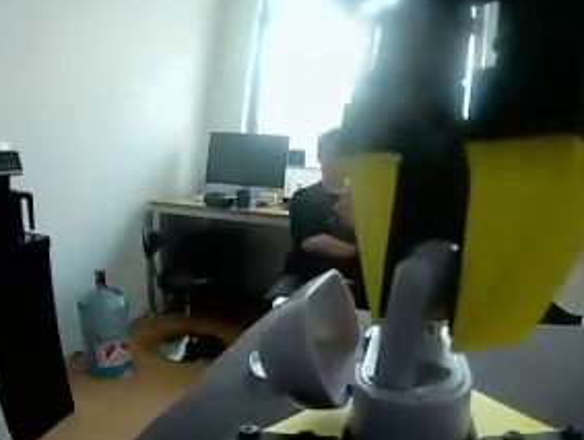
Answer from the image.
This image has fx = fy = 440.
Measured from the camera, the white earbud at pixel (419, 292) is 0.074 meters away.
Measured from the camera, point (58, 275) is 1.926 meters away.
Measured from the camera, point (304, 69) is 2.947 meters away.
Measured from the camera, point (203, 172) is 3.142 meters away.
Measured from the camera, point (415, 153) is 0.081 meters away.
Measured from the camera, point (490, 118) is 0.059 meters away.
